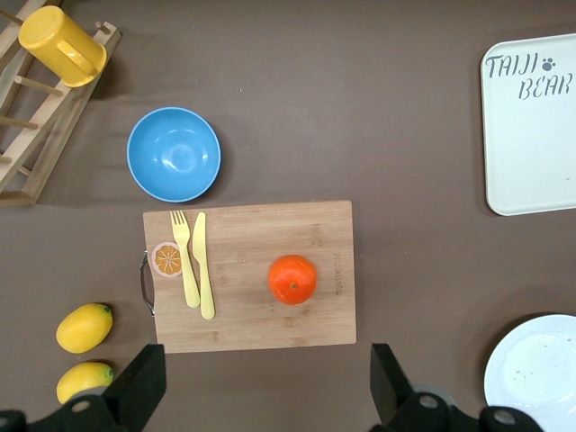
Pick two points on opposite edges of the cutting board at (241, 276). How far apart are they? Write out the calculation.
Physical size ≈ 32.3 cm
Opposite edges: (153, 281), (353, 272)
Size in the image = √((353 - 153)² + (281 - 272)²) = 200 px
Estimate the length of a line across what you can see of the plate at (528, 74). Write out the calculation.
Physical size ≈ 26.6 cm
Opposite edges: (528, 40), (528, 212)
Size in the image = 212 - 40 = 172 px
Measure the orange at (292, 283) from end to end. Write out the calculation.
Physical size ≈ 7.2 cm
Opposite edges: (292, 255), (292, 304)
Size in the image = 304 - 255 = 49 px
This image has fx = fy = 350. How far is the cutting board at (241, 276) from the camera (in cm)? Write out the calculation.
Distance from the camera = focal length × physical size / size in the image = 350 × 32.3 / 200 = 56.5 cm
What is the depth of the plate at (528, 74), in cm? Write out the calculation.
Distance from the camera = focal length × physical size / size in the image = 350 × 26.6 / 172 = 54.1 cm
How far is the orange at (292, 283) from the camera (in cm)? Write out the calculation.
Distance from the camera = focal length × physical size / size in the image = 350 × 7.2 / 49 = 51.4 cm
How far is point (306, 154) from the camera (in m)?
0.549
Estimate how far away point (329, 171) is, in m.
0.553
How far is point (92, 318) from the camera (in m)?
0.539
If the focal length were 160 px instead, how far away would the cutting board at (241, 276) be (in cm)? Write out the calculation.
Distance from the camera = focal length × physical size / size in the image = 160 × 32.3 / 200 = 25.8 cm
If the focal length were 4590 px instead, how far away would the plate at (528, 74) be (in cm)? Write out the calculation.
Distance from the camera = focal length × physical size / size in the image = 4590 × 26.6 / 172 = 709.8 cm
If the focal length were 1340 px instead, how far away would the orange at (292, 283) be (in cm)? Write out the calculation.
Distance from the camera = focal length × physical size / size in the image = 1340 × 7.2 / 49 = 196.9 cm
